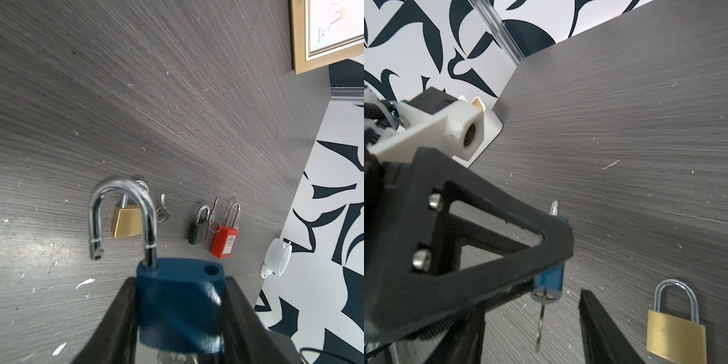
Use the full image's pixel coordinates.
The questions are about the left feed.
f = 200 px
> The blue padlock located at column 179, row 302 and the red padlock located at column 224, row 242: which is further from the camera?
Looks like the red padlock.
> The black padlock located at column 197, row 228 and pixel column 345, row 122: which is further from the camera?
Looks like pixel column 345, row 122.
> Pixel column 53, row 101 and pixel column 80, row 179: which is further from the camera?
Looks like pixel column 80, row 179.
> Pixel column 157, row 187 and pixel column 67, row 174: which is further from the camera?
Looks like pixel column 157, row 187.
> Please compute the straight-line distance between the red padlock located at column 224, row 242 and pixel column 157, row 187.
16.6 cm
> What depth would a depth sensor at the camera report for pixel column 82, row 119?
The camera is 14.8 cm from pixel column 82, row 119.
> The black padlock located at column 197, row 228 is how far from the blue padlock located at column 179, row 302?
Around 19.4 cm, point to point.
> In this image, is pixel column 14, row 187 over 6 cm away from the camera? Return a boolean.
True
